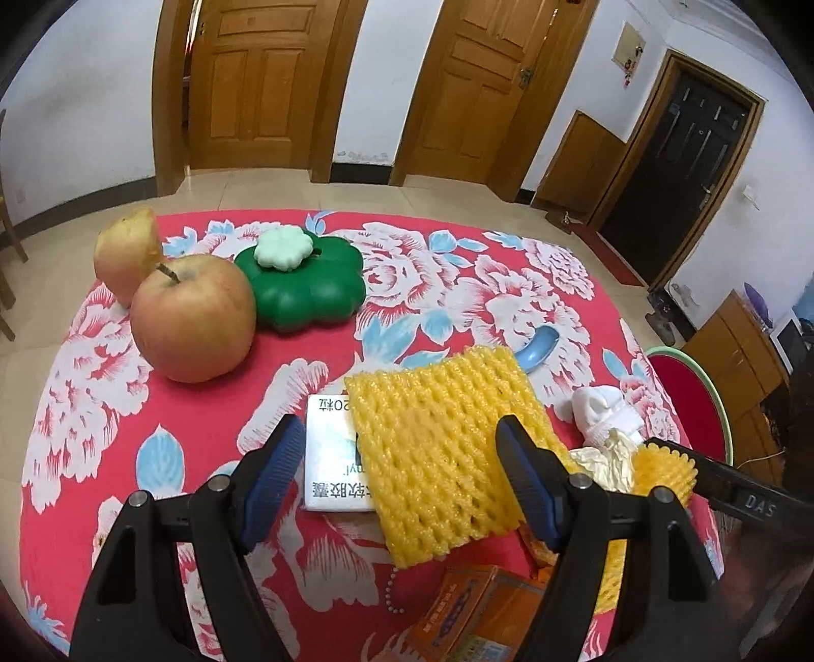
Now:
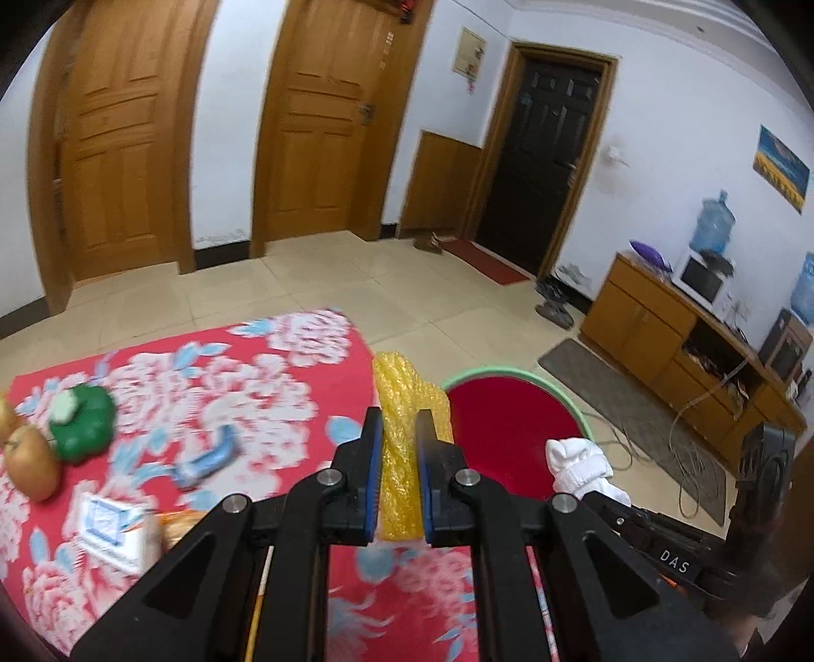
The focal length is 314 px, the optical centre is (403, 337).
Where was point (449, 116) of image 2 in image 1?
[603, 104]
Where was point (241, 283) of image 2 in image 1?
[378, 205]
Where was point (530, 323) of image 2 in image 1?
[640, 328]
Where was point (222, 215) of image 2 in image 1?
[371, 135]
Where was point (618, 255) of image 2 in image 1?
[734, 293]
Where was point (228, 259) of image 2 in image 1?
[366, 180]
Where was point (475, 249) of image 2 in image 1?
[599, 240]
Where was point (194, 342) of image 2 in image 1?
[446, 231]
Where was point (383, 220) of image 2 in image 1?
[523, 185]
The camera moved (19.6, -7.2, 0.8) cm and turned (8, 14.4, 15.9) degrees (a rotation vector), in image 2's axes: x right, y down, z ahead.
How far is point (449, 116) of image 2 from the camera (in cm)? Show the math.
Match in image 1: (603, 104)
Lens distortion: too large to triangulate
Depth by eye ~ 195.1 cm
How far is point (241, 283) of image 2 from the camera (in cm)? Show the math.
Match in image 1: (378, 205)
Lens distortion: too large to triangulate
Depth by eye ~ 146.1 cm
